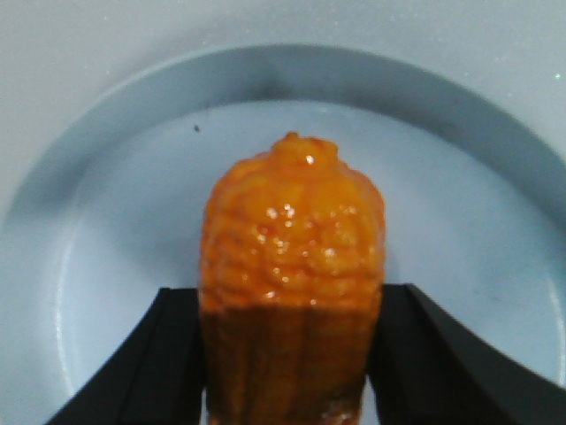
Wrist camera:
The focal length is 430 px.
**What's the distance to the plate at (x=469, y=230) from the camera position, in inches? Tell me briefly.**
Estimated at 4.8 inches.

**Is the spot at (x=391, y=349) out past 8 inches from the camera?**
No

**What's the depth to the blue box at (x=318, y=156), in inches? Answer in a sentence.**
I can't find the blue box in this picture.

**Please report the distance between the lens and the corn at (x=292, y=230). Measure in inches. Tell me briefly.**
Looks like 3.4 inches.

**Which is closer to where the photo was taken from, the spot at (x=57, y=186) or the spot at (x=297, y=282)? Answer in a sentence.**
The spot at (x=297, y=282) is in front.

